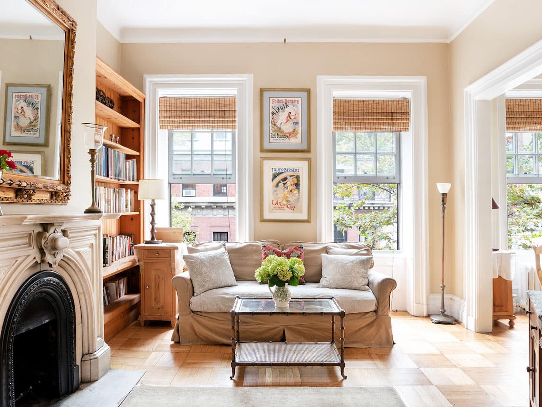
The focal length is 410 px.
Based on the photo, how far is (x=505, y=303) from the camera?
14.1 feet

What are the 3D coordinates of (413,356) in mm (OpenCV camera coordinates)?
(1173, 1253, 3372)

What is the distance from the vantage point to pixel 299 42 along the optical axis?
4.67 metres

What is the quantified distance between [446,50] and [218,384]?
424cm

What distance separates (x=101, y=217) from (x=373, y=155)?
332 cm

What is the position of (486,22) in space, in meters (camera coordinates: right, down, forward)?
(2.03, -1.70, 3.87)

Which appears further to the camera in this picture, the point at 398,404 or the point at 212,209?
the point at 212,209

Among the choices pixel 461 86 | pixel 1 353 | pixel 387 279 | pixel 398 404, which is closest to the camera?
pixel 1 353

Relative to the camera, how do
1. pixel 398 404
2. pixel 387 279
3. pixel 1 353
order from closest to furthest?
pixel 1 353 → pixel 398 404 → pixel 387 279

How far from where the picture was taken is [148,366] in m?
3.16

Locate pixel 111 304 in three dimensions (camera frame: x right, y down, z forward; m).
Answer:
(-1.58, 1.00, 4.05)

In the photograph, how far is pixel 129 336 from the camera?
388 cm

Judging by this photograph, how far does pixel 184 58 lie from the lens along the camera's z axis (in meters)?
4.68

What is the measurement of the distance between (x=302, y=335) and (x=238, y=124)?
240cm

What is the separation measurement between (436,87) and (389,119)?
0.62 metres

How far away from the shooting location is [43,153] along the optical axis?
8.20 feet

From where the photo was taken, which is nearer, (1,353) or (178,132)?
(1,353)

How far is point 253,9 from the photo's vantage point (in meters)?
4.11

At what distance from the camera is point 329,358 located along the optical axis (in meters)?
3.01

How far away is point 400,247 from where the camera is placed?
4.98 meters

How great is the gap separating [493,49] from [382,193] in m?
1.92

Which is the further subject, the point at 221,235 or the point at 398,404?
the point at 221,235

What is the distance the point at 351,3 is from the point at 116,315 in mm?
3766
